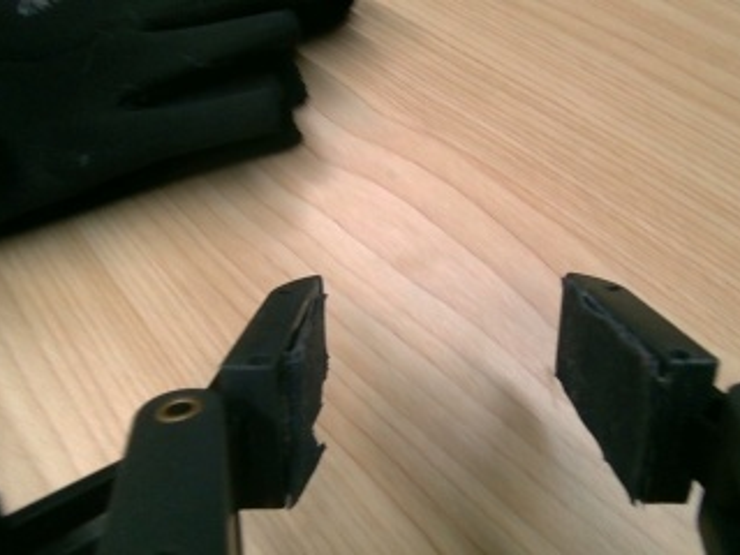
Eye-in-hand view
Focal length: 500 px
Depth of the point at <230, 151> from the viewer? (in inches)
6.5in
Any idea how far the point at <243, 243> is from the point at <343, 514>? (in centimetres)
7.7cm
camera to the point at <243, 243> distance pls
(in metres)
0.146m
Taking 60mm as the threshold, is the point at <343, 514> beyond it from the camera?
yes
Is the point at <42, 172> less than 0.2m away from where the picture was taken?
yes
